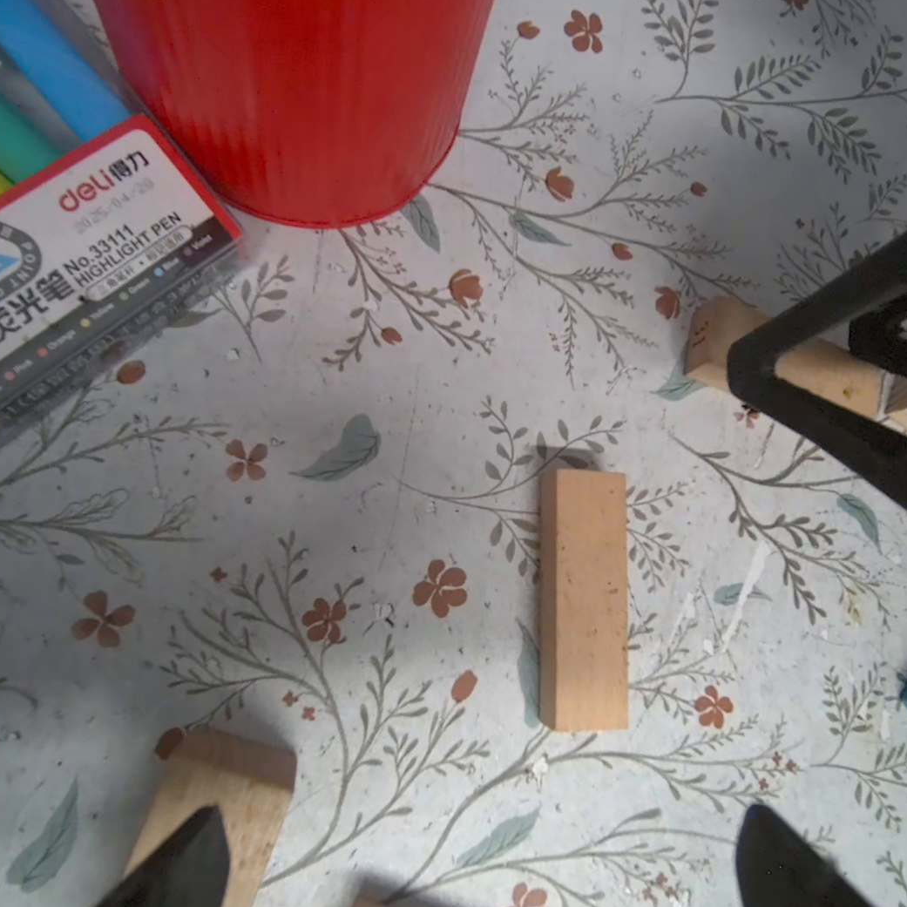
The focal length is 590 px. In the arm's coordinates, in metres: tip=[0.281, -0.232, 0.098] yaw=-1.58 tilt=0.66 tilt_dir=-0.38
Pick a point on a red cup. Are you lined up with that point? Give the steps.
Red cup: pixel (302, 85)
Where the gripper would land, going straight down: (397, 731)
Gap right in the image: about -0.032 m
Gap up in the image: about 0.144 m
Image right, in the arm's axes = (cos(yaw), sin(yaw)) = (cos(-1.58), sin(-1.58)) = (-0.009, -1.000)
Image up, in the arm's axes = (-sin(yaw), cos(yaw)) = (1.000, -0.009)
Move = gap right * image right + gap up * image up = -0.032 * (-0.009, -1.000) + 0.144 * (1.000, -0.009) = (0.144, 0.031) m
Goal = tip + move = (0.281, -0.232) + (0.144, 0.031) = (0.425, -0.201) m
Length of the move = sqrt(0.144^2 + 0.031^2) = 0.147 m
Lined up (within 0.02 m)? 0.147 >= 0.02, so no
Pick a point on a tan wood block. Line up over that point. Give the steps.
Tan wood block: pixel (581, 565)
Where the gripper would land, going straight down: (397, 731)
Gap right in the image: about 0.054 m
Gap up in the image: about 0.045 m
Image right, in the arm's axes = (cos(yaw), sin(yaw)) = (cos(-1.58), sin(-1.58)) = (-0.009, -1.000)
Image up, in the arm's axes = (-sin(yaw), cos(yaw)) = (1.000, -0.009)
Move = gap right * image right + gap up * image up = 0.054 * (-0.009, -1.000) + 0.045 * (1.000, -0.009) = (0.045, -0.054) m
Goal = tip + move = (0.281, -0.232) + (0.045, -0.054) = (0.326, -0.286) m
Length of the move = sqrt(0.045^2 + (-0.054)^2) = 0.070 m
Lined up to begin with (within 0.02 m)? 0.070 >= 0.02, so no
